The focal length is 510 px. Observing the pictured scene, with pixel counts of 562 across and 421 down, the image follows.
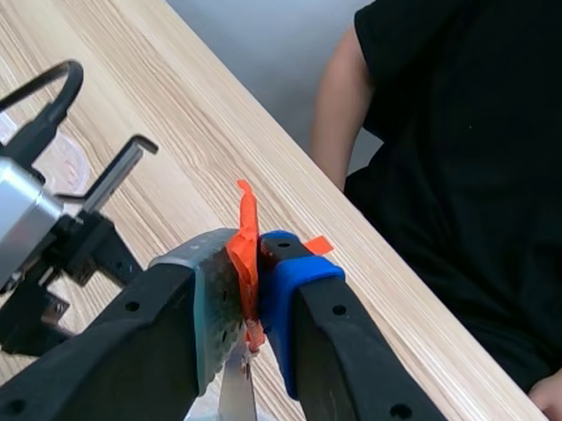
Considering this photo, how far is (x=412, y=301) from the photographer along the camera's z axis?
50.9cm

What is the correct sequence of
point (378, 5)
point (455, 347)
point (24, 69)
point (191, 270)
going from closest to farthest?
point (191, 270) < point (455, 347) < point (24, 69) < point (378, 5)

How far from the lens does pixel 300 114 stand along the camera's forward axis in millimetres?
1042

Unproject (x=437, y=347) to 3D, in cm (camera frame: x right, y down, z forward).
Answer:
(15.1, 13.3, 48.2)

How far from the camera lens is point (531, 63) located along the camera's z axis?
594 mm

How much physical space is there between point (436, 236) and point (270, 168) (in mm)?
256

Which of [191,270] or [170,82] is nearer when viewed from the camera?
[191,270]

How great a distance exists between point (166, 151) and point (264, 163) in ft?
0.35

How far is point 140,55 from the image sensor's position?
63.8cm

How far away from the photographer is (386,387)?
68 mm

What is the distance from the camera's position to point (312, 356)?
0.09m

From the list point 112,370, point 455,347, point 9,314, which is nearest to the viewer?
point 112,370

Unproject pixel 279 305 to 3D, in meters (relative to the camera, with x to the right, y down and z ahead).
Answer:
(0.000, 0.020, 0.106)

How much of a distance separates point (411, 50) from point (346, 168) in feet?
0.64

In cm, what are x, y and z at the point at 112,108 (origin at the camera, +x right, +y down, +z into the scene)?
(-18.2, -11.0, 56.6)

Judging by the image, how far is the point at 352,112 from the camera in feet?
2.53

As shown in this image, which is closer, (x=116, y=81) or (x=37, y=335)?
(x=37, y=335)

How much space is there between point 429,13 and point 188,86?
1.069 feet

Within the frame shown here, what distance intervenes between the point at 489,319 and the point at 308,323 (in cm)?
66.8

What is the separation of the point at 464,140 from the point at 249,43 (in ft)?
1.49

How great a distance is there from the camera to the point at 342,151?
778mm

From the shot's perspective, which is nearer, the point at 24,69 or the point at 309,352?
the point at 309,352

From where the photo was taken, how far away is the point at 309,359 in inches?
3.64
